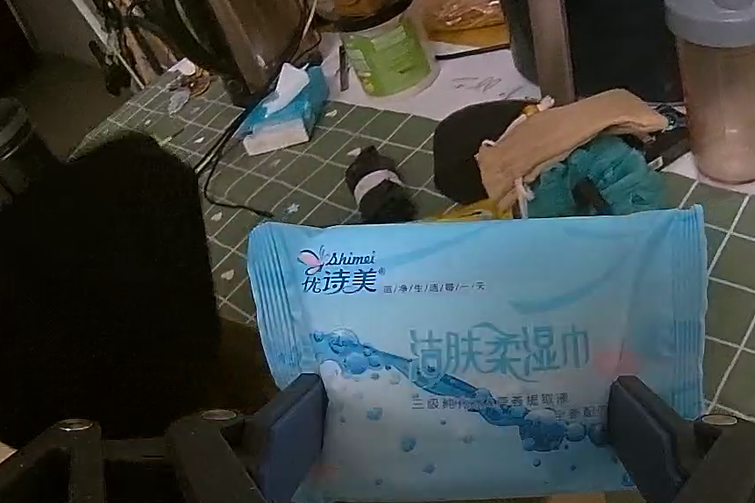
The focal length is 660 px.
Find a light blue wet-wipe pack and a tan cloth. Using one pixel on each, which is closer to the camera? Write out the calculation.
Light blue wet-wipe pack: at (466, 351), depth ≈ 14.8 cm
Tan cloth: at (544, 138), depth ≈ 40.9 cm
Comparison: 14.8 < 40.9
Closer: light blue wet-wipe pack
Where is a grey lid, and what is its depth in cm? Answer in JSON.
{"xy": [724, 3], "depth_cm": 38.4}
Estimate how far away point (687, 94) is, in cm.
46.3
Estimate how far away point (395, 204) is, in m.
0.56
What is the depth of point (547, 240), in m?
0.15
